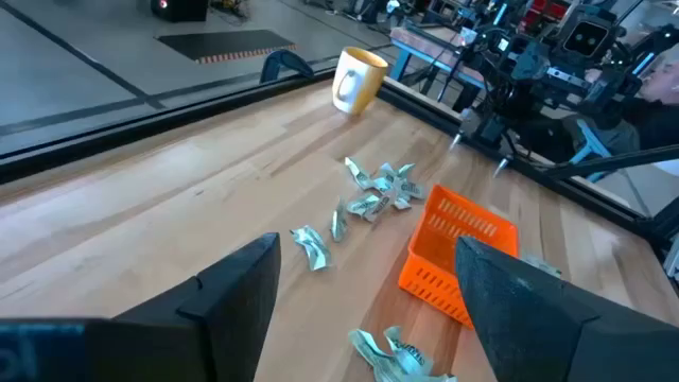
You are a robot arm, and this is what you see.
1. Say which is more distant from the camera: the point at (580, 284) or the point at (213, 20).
The point at (213, 20)
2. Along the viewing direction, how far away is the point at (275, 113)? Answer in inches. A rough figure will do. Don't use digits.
Twenty-two inches
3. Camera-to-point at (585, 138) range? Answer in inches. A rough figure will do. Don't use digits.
Sixty-six inches
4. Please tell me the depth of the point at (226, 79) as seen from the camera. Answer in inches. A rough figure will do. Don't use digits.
Ninety-four inches
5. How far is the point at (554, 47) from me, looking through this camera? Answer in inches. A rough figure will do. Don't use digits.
Twenty inches
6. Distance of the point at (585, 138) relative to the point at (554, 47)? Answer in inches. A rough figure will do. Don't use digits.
Fifty-eight inches
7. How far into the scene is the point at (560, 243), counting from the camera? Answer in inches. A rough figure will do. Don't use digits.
Twenty-one inches
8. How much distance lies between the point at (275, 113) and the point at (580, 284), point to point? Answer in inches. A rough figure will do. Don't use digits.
Twenty inches
